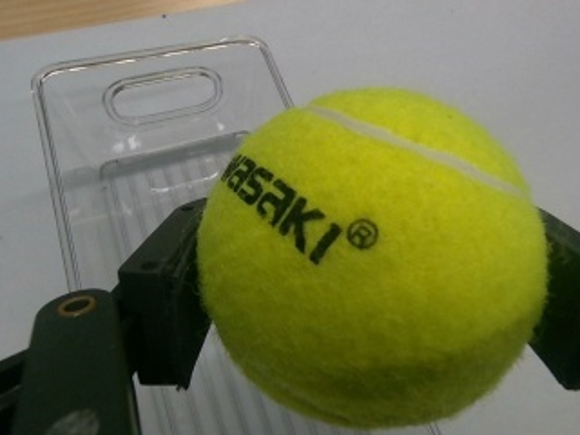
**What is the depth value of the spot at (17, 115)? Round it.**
Somewhere near 25 cm.

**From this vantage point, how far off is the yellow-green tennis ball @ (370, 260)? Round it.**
4 cm, roughly.

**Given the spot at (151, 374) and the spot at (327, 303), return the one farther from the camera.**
It would be the spot at (151, 374).

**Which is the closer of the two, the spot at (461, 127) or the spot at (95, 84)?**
It's the spot at (461, 127).

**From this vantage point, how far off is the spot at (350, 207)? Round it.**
4 cm.

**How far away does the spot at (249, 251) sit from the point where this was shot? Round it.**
It's 5 cm away.

